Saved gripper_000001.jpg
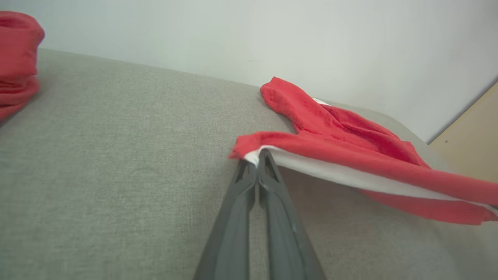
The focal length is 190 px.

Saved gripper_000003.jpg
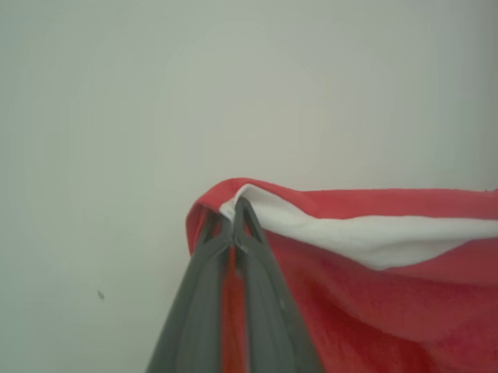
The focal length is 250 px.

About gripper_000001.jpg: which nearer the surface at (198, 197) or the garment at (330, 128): The surface at (198, 197)
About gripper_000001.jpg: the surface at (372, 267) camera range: 17.7 cm
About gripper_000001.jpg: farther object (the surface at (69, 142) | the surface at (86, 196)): The surface at (69, 142)
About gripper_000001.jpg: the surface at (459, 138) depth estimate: 93.5 cm
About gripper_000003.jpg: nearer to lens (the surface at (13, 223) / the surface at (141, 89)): The surface at (13, 223)
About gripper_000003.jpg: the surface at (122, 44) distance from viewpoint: 23.2 cm
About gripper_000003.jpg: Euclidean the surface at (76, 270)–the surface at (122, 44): 21.4 cm
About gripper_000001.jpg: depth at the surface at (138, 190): 15.2 cm
